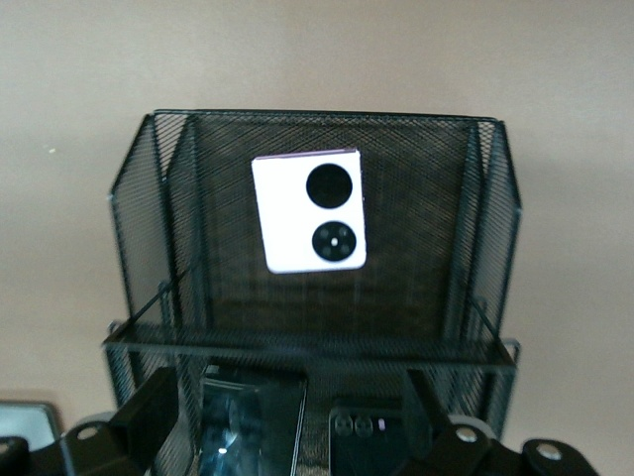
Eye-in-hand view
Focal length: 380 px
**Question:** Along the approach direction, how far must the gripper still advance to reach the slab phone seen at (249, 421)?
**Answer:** 90 mm.

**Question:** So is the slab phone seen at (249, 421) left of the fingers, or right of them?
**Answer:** Left.

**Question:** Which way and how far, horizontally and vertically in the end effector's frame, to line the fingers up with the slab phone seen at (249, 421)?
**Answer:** 37 mm left; 76 mm down.

